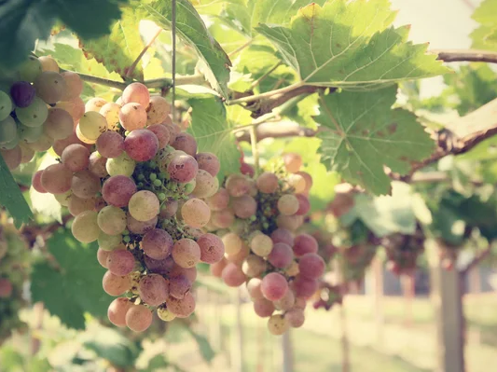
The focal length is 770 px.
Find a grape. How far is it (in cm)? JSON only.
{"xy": [141, 144], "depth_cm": 44.0}
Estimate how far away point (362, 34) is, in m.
0.507
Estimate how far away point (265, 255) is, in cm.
58.9
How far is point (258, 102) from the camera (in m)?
0.569
